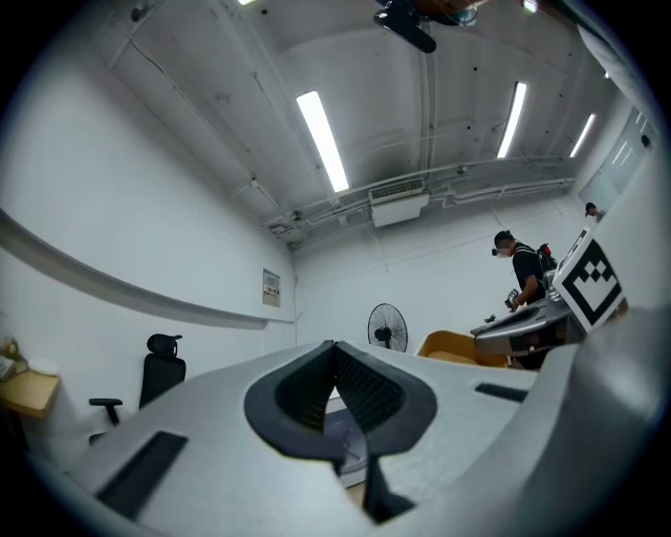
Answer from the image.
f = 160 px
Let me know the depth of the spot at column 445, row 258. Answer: Approx. 96.4 inches
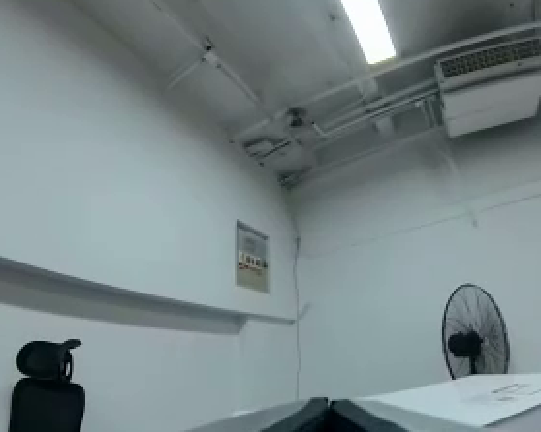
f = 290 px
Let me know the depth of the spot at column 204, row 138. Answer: Approx. 94.5 inches
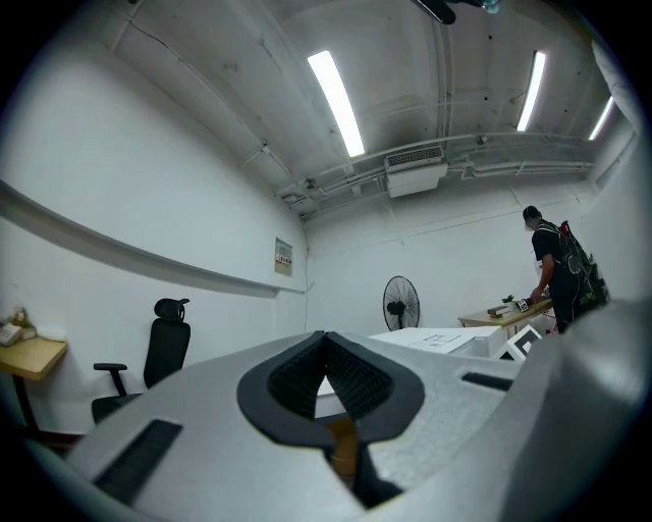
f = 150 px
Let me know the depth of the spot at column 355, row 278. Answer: Approx. 101.3 inches
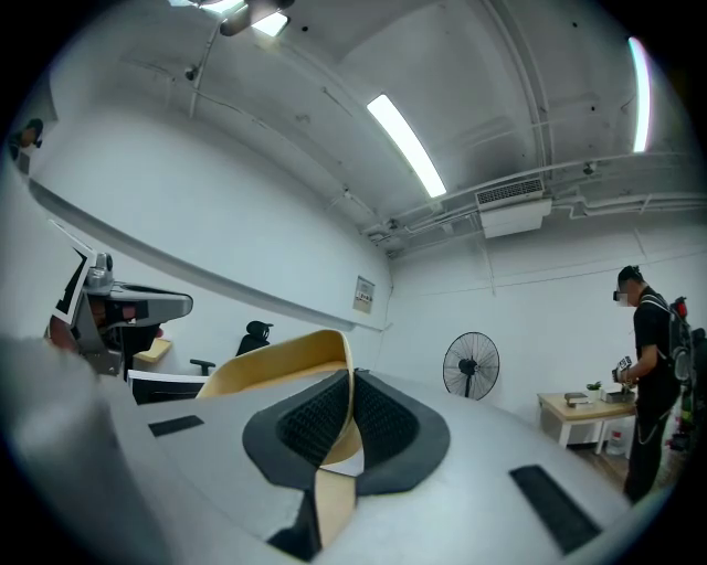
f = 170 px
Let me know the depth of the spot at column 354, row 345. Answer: Approx. 100.6 inches
